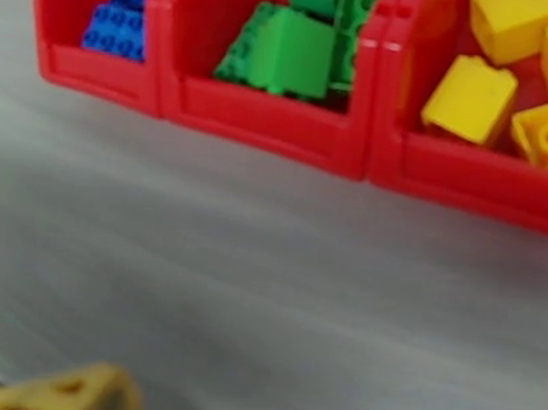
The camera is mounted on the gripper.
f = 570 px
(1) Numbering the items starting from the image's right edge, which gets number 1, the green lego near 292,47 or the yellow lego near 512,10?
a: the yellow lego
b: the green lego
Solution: a
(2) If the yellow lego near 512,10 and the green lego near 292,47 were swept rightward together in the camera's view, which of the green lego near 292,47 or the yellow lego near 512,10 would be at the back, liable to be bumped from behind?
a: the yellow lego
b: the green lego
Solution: b
